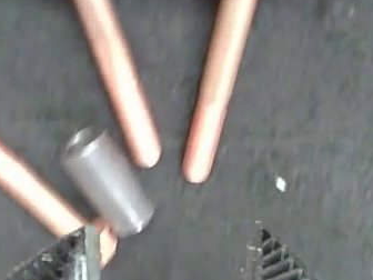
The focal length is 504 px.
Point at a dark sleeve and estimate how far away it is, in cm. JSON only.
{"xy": [108, 181], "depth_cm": 15.0}
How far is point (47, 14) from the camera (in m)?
0.132
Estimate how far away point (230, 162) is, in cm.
15.2
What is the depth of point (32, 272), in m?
0.109
